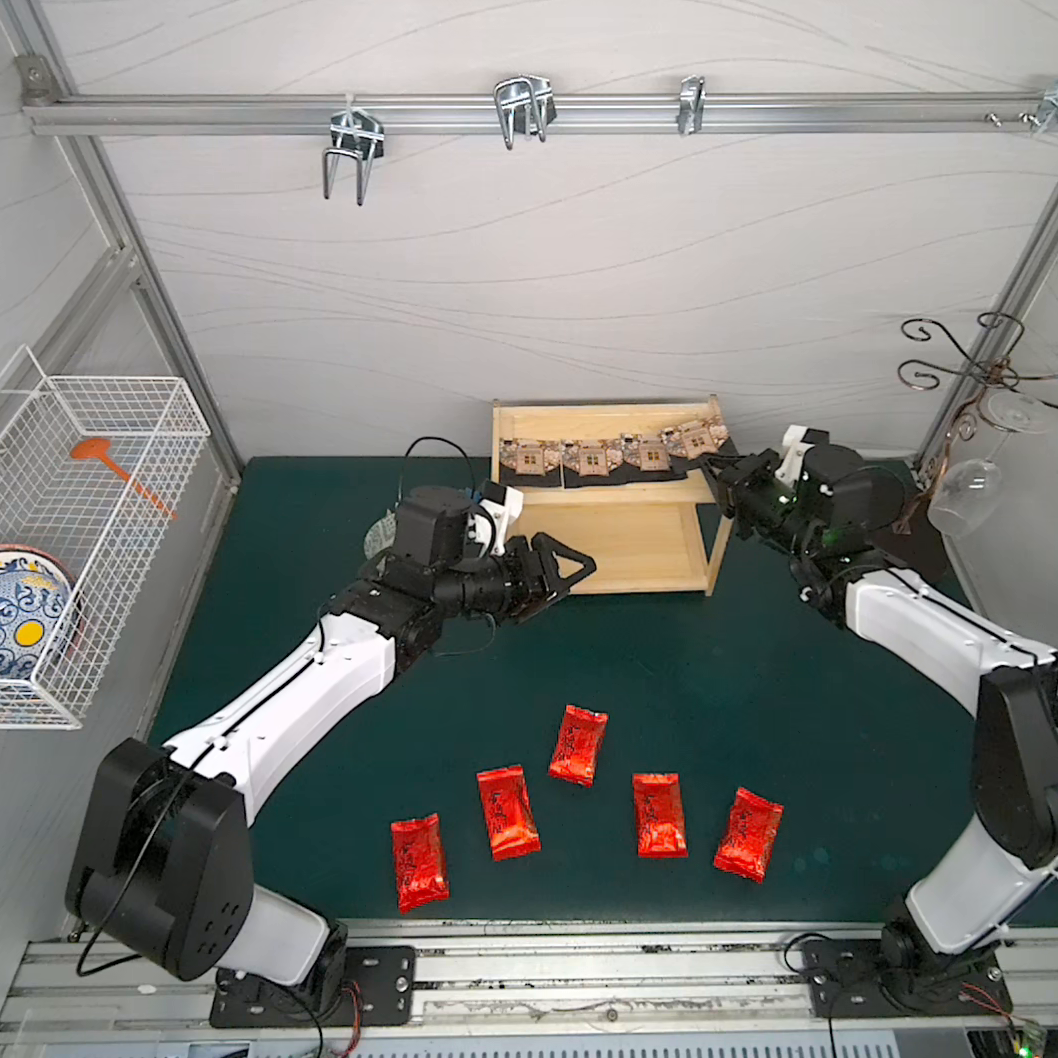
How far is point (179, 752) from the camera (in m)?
0.46
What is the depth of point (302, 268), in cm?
100.1
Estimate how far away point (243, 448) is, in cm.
124.5
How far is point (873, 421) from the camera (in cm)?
120.9
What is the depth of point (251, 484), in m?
1.22
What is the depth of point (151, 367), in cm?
106.3
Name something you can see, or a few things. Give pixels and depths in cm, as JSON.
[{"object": "metal scroll cup stand", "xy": [919, 375], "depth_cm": 87.7}, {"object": "orange plastic spatula", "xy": [90, 447], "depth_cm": 80.2}, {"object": "clear wine glass", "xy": [967, 480], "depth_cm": 92.2}, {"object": "white wire basket", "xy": [77, 486], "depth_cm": 77.4}]
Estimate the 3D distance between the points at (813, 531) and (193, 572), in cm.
93.5
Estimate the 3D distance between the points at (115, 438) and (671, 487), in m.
0.65
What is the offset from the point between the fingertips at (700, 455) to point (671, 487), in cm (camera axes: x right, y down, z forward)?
-3.1, 3.7, 2.5
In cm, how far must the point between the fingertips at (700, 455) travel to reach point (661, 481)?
5.9
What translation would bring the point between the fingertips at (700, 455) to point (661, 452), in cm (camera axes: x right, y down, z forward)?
-3.9, -1.0, 5.6
